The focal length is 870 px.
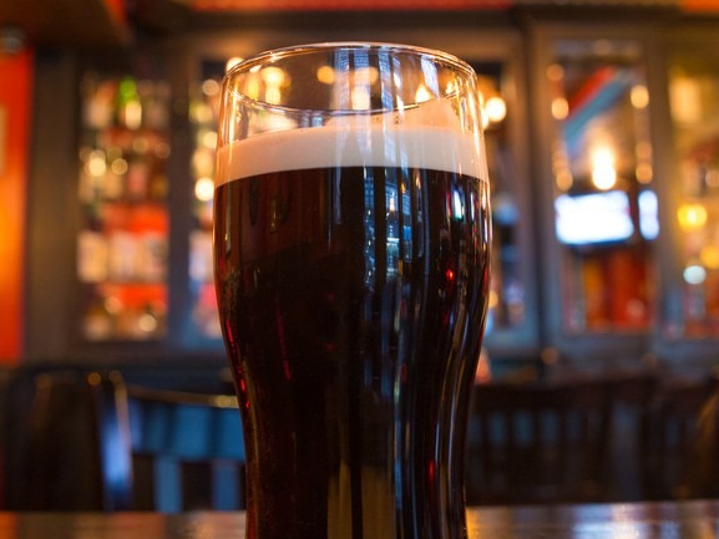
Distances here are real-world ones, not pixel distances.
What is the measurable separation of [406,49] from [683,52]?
4626 mm

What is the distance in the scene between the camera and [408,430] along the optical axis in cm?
43

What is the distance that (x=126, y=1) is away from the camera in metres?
4.54

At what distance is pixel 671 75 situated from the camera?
4.76 metres

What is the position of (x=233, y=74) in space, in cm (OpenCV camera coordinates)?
(-7, -10, 47)

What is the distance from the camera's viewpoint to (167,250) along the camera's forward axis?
441cm

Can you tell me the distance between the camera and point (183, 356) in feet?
14.1

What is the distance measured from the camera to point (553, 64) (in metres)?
4.54

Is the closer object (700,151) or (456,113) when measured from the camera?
(456,113)

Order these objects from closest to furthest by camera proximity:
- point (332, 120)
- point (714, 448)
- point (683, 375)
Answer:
point (332, 120) → point (714, 448) → point (683, 375)

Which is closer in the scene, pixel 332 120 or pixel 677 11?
pixel 332 120

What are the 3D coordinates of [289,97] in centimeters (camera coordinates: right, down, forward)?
(-4, -9, 45)

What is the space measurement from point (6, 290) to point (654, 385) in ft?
12.2

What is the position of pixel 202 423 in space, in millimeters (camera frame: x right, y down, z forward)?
(-189, 186, 1049)

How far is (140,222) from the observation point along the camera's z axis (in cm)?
467

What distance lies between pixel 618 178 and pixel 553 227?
1.51 ft

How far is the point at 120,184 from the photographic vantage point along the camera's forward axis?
15.5ft

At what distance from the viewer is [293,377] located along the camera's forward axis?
1.40 feet

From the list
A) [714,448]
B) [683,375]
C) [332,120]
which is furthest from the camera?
[683,375]

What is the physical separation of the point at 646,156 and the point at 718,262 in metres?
0.72

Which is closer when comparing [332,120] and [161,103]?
[332,120]

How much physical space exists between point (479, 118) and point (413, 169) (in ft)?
0.24

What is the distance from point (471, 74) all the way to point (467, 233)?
95 mm
